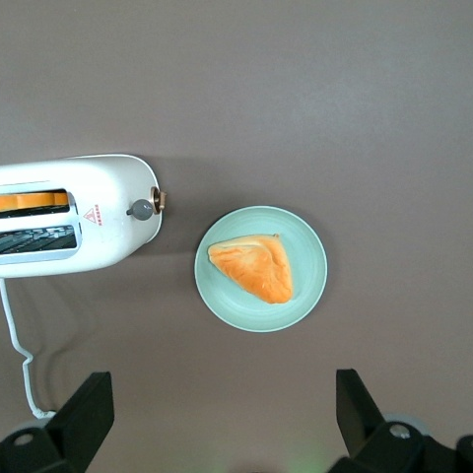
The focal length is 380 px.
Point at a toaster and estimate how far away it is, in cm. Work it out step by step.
Location: (110, 216)
Edge pixels: (44, 161), (57, 273)
Size in the image = √((57 - 44)² + (273 - 161)²) = 113 px
True size ≈ 12.7 cm
Distance = focal length · true size / size in the image = 380 · 12.7 / 113 = 42.7 cm
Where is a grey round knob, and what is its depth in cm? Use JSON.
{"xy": [141, 209], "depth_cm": 43.3}
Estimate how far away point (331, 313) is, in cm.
60.9
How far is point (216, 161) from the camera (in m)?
0.56
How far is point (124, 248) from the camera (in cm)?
44.1
